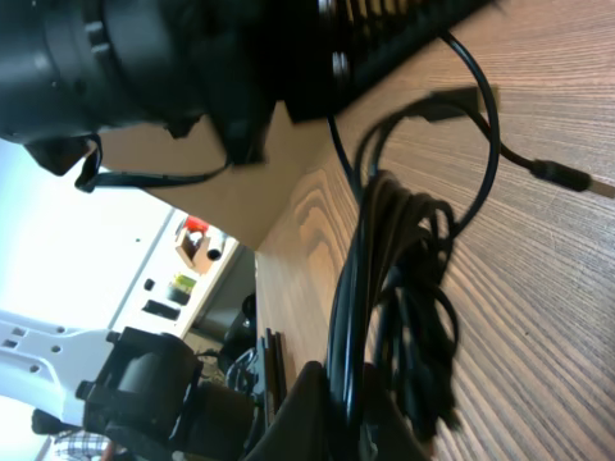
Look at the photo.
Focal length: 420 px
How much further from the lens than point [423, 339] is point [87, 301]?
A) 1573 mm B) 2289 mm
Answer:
B
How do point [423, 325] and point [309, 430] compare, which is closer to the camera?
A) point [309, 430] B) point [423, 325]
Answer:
A
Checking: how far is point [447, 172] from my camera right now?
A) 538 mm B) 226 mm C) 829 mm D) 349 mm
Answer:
D
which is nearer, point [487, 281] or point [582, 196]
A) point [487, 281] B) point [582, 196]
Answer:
B
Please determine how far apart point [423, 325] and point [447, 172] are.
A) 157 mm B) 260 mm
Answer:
B
